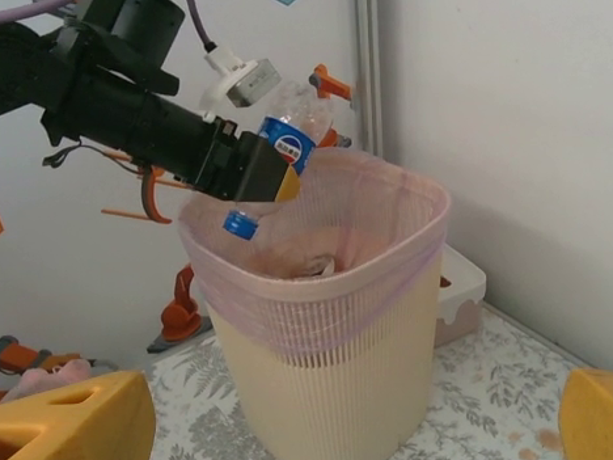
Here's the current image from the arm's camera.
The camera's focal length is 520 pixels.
does the tool need to go right to center on the bottle
Yes or no?
No

Moving forward 40 centimetres along where it's aimed, does the hand stay short of the bin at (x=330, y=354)? Yes or no?
No

is the bin left of the jaws
Yes or no?
Yes

Along the approach direction, how far is the bottle past the fingertips?
39.7 centimetres

